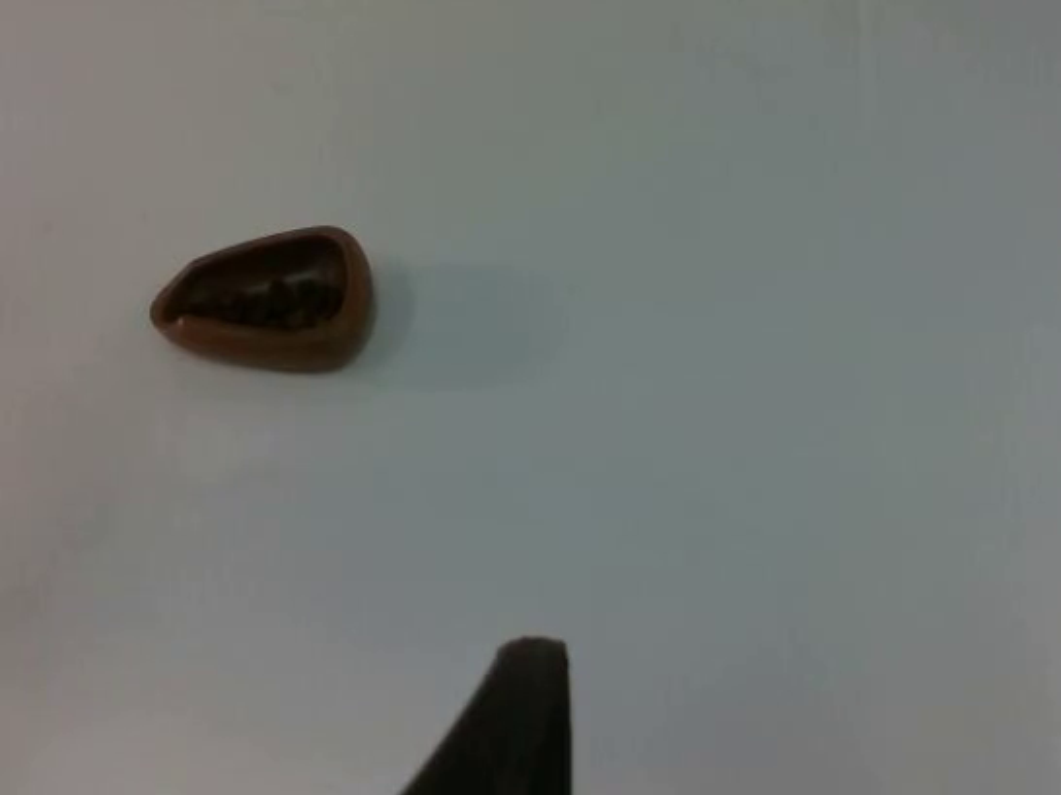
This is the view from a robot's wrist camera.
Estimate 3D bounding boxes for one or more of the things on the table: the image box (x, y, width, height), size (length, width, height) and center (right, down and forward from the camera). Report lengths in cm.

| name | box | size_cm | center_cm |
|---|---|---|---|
| brown wooden bowl | [150, 225, 223, 146] | [8.9, 5.8, 3.4] | [-11.1, -4.0, 52.7] |

